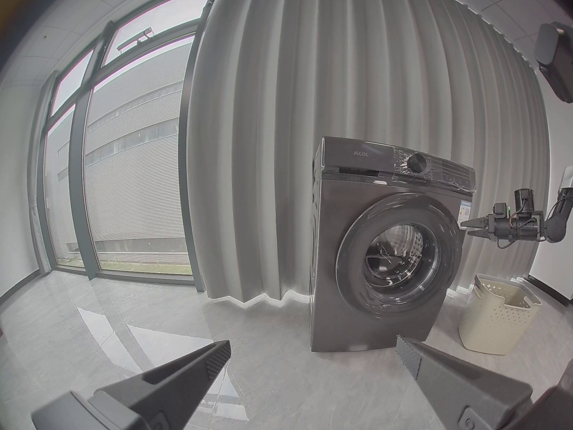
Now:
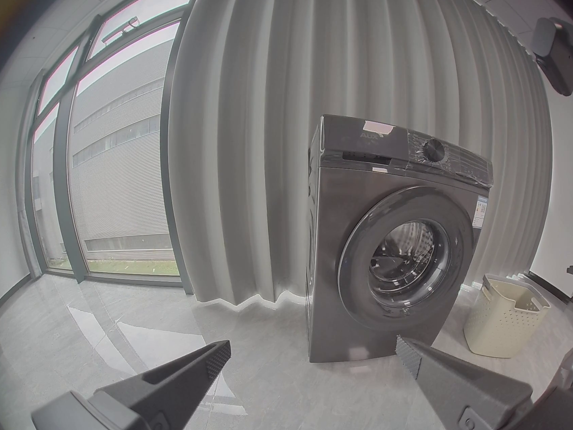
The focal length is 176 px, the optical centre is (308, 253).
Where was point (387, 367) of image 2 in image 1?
[382, 358]
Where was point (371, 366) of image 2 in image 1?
[368, 357]
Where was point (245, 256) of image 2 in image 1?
[254, 256]
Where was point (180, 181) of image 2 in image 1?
[198, 187]
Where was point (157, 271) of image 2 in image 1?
[168, 270]
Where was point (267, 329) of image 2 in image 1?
[272, 323]
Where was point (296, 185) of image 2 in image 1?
[302, 193]
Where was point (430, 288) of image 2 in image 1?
[421, 286]
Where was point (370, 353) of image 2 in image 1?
[368, 347]
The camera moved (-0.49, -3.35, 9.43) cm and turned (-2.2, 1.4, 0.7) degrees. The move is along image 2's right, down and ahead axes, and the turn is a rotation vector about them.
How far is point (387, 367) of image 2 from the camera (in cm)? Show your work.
Same point in image 1: (382, 358)
Lens distortion: too large to triangulate
Depth by eye ≈ 62.8 cm
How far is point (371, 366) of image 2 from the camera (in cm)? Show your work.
Same point in image 1: (368, 357)
Lens distortion: too large to triangulate
Depth by eye ≈ 63.8 cm
